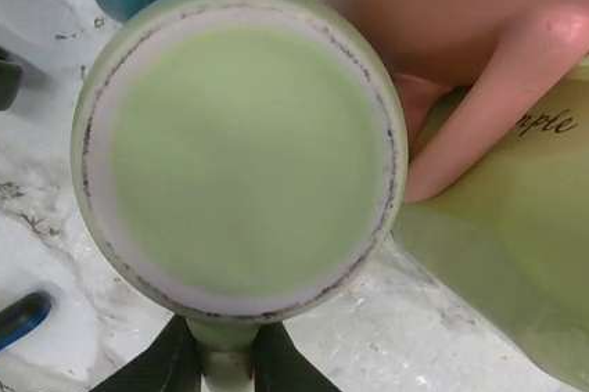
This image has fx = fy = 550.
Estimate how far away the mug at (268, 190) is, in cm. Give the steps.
Actual size ≈ 6.1 cm
Opposite edges: (131, 20), (344, 283)
Apparent size = √((344 − 131)² + (283 − 20)²) = 338 px
Distance = focal length × actual size ÷ apparent size = 550 × 6.1 ÷ 338 = 9.9 cm
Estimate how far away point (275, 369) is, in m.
0.097
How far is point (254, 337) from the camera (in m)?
0.122
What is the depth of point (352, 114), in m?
0.098
